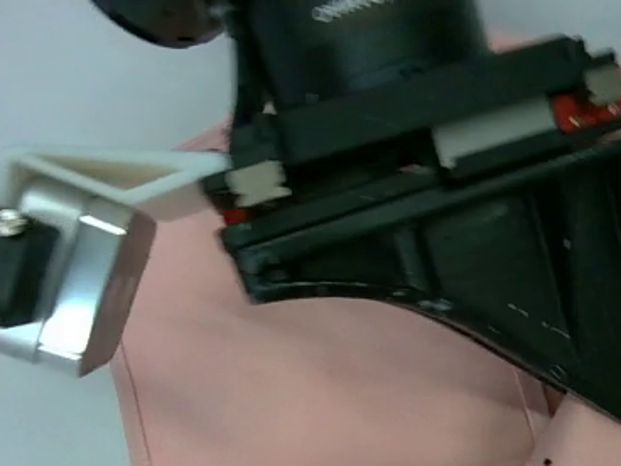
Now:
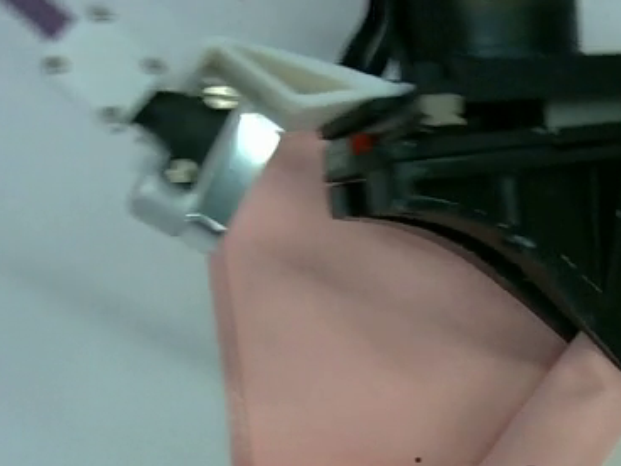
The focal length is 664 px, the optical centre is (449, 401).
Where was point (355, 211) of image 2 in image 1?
moved
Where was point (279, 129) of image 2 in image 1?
moved
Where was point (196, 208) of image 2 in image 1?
moved
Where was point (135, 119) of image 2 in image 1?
moved
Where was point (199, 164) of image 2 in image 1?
moved
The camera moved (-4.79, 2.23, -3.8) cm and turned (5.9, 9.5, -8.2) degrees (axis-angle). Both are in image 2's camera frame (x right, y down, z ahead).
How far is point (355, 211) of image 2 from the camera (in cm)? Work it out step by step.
Match in image 1: it moved, so can't triangulate
Depth ~ 21.0 cm
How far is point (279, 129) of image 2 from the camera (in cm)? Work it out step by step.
Match in image 1: it moved, so can't triangulate
Depth ~ 16.9 cm
